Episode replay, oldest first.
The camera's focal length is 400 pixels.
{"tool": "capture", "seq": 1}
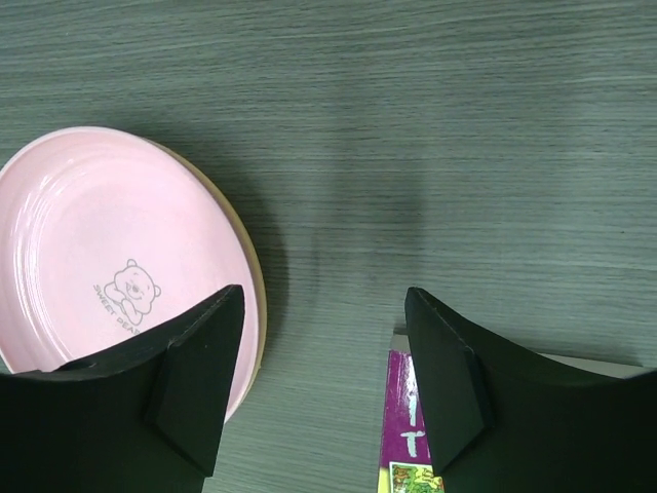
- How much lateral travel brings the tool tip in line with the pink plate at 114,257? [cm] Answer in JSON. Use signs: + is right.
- {"right_cm": -13.4}
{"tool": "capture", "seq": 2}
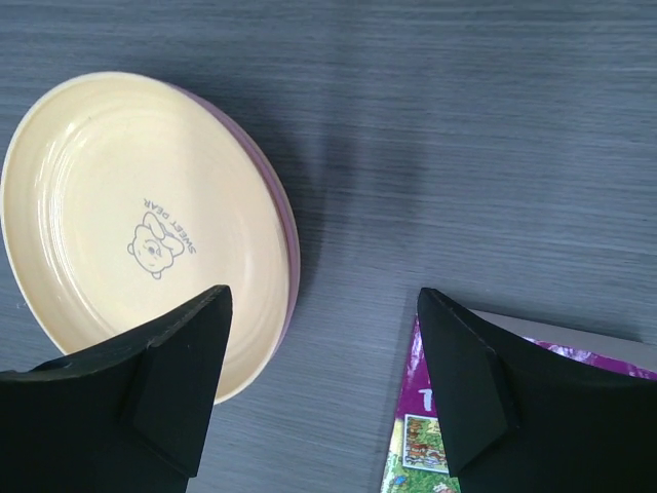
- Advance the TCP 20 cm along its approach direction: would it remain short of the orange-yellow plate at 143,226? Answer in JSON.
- {"result": false}
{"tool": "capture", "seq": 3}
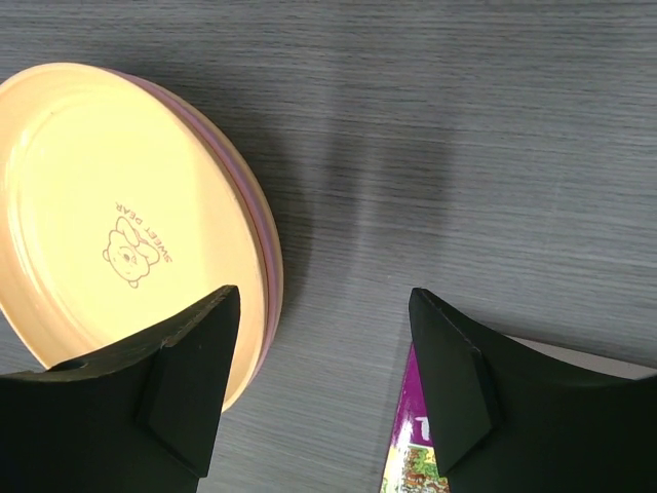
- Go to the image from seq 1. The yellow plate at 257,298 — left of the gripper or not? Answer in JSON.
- {"result": true}
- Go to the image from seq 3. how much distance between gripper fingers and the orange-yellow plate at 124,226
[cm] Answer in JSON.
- {"result_cm": 14.5}
